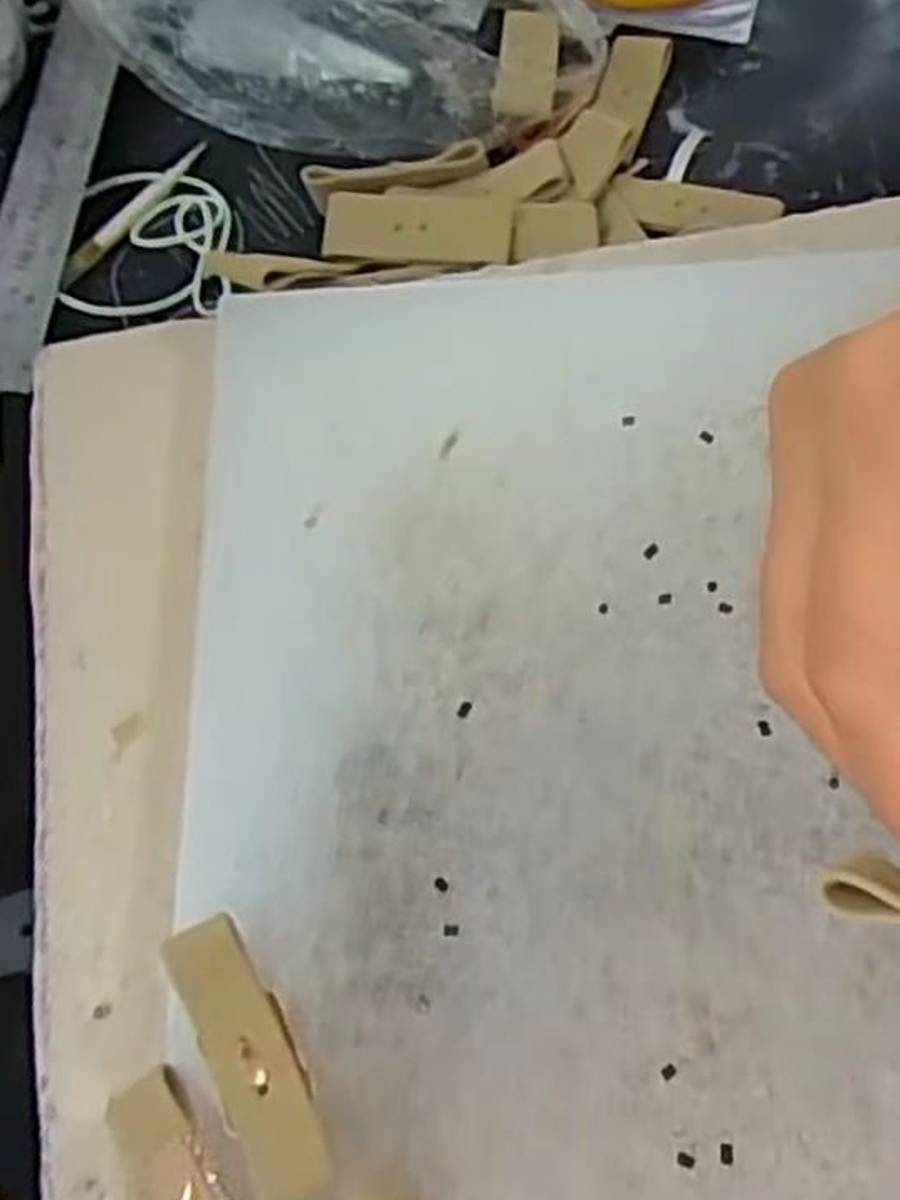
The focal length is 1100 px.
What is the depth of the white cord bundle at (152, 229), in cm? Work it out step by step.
Edges: (58, 301), (231, 206)
True size: about 6.7 cm
Size in the image = sqrt((231 - 58)^2 + (301 - 206)^2) = 197 px
Distance from the camera = focal length * true size / size in the image = 1100 * 6.7 / 197 = 37.4 cm
